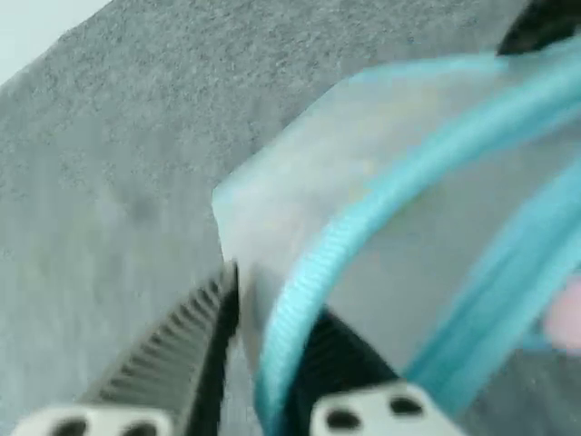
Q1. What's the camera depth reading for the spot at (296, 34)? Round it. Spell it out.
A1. Thirty-four centimetres.

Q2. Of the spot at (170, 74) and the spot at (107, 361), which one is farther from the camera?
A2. The spot at (170, 74).

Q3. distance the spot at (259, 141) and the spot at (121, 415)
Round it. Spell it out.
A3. Twenty-six centimetres.

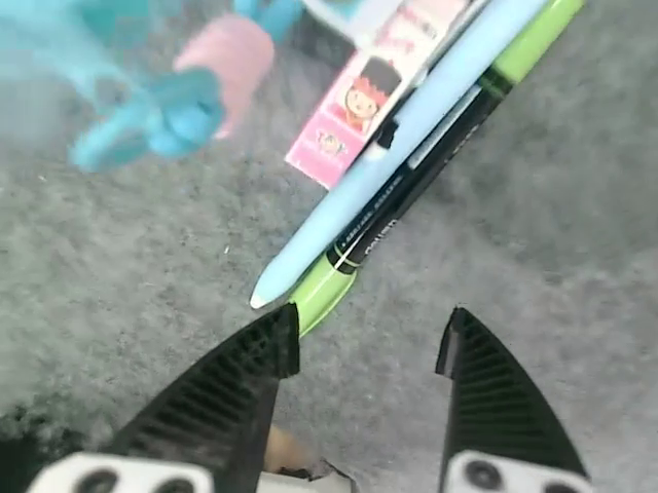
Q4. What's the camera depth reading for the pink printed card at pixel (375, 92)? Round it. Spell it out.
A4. Twelve centimetres.

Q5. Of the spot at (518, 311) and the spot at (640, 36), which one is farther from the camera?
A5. The spot at (518, 311).

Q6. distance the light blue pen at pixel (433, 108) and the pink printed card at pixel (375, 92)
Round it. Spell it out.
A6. Two centimetres.

